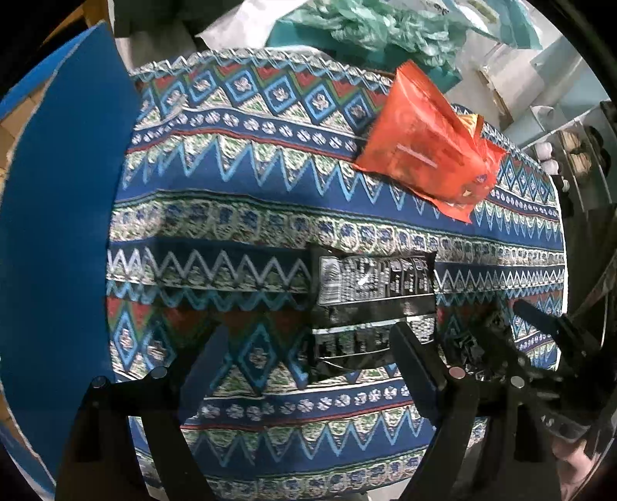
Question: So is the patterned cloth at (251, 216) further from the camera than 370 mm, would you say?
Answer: no

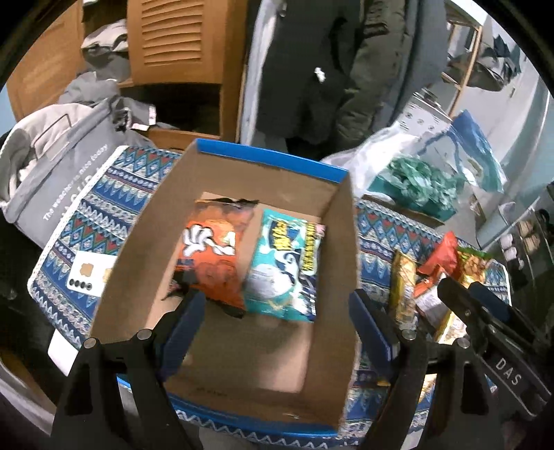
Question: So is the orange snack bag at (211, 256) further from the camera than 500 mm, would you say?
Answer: no

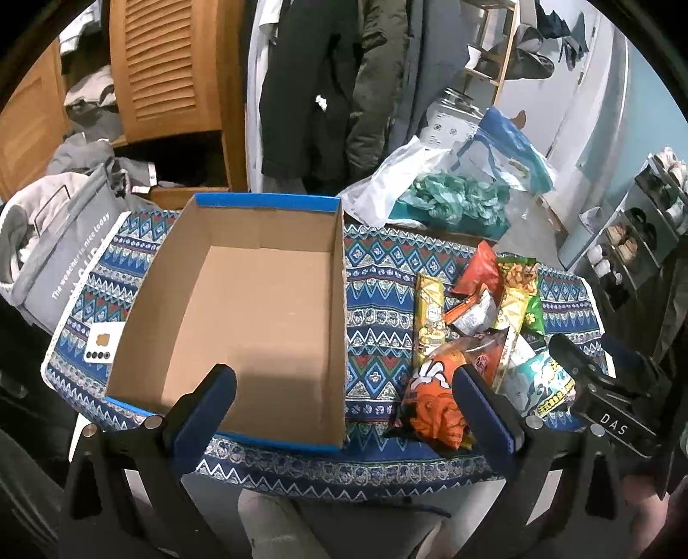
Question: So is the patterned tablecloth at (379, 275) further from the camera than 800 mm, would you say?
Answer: no

